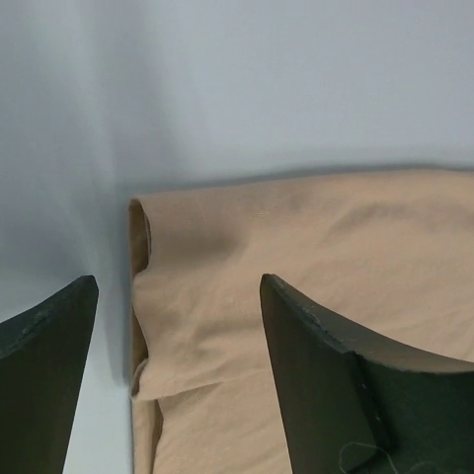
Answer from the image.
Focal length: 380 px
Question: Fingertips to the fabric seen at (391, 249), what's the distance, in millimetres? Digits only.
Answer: 144

